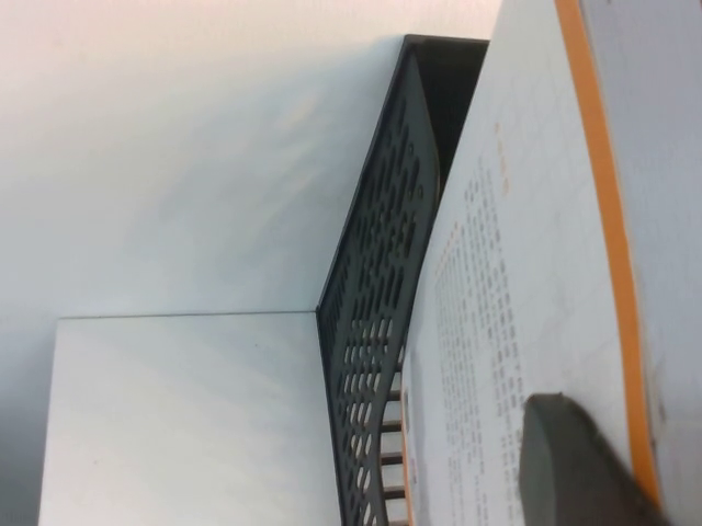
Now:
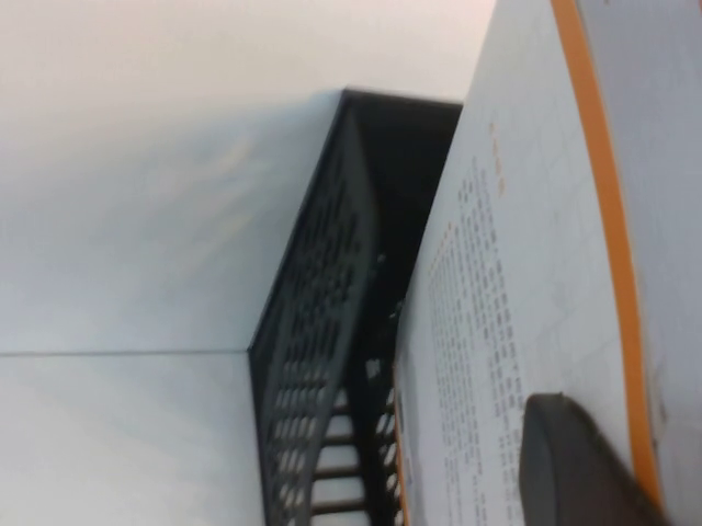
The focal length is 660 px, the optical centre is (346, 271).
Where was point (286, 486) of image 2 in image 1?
[356, 435]
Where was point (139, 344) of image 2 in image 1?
[215, 304]
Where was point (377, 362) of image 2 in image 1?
hidden
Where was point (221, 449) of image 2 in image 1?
[293, 406]
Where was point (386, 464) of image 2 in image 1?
hidden
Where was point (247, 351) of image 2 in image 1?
[315, 310]
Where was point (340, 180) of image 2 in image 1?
[403, 128]
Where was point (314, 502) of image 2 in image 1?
[382, 452]
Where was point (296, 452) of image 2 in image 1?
[364, 404]
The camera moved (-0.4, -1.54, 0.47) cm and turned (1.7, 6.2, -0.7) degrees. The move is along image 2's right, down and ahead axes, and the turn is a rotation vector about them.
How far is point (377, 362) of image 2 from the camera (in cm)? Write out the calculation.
In image 1: hidden, so can't triangulate
Depth by eye ≈ 46.8 cm
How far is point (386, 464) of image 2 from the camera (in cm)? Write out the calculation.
In image 1: hidden, so can't triangulate
Depth by eye ≈ 46.2 cm
